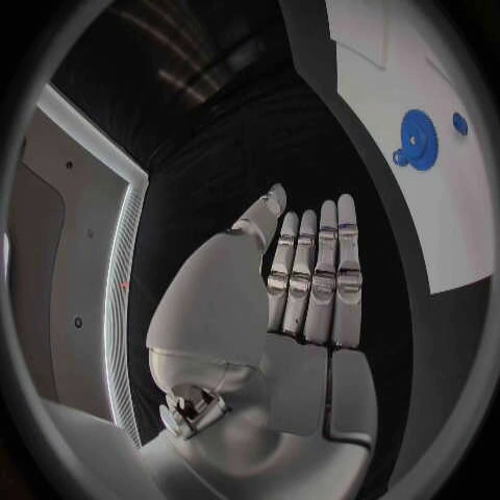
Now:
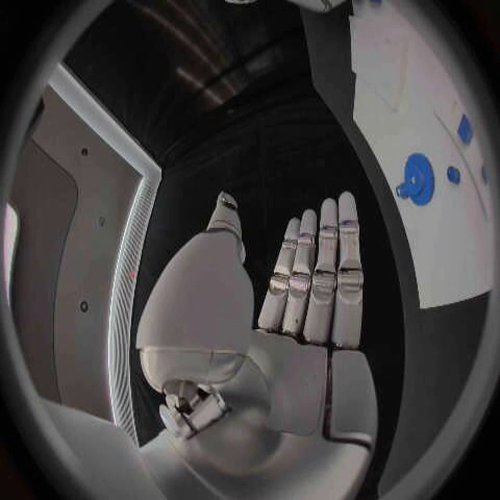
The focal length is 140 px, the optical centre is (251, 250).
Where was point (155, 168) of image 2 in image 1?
[141, 173]
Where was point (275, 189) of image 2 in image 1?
[263, 181]
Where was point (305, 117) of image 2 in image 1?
[291, 106]
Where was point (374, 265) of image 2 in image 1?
[371, 251]
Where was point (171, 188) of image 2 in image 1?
[158, 192]
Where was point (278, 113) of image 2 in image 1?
[263, 104]
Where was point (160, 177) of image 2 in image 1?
[147, 182]
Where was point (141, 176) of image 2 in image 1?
[127, 183]
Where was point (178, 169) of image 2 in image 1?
[165, 172]
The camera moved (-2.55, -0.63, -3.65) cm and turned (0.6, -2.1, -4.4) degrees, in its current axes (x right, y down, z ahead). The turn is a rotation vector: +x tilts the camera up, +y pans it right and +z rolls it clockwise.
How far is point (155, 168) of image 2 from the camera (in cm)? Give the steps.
Match in image 1: (141, 173)
Lens distortion: too large to triangulate
Depth ~ 136.5 cm
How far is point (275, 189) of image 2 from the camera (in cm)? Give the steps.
Match in image 1: (263, 181)
Lens distortion: too large to triangulate
Depth ~ 76.3 cm
